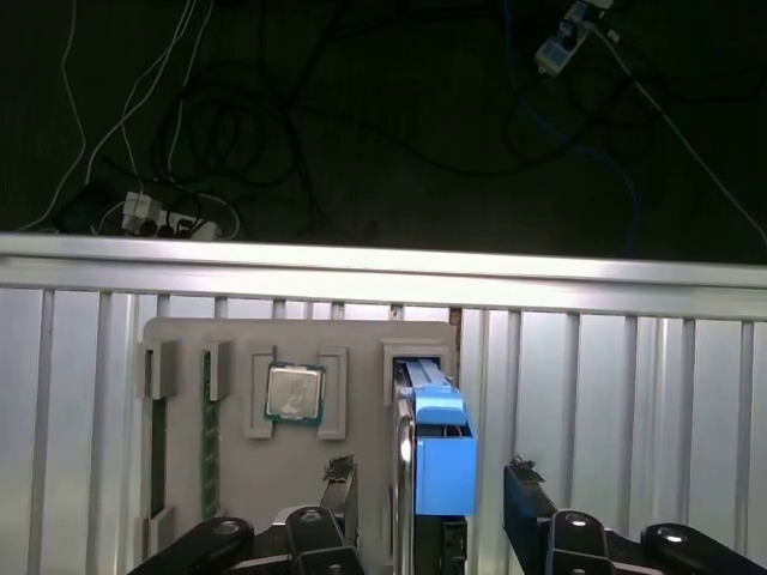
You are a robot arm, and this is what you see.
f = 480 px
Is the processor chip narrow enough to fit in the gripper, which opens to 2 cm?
No
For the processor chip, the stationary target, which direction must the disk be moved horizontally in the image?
Left
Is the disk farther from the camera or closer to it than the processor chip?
Closer
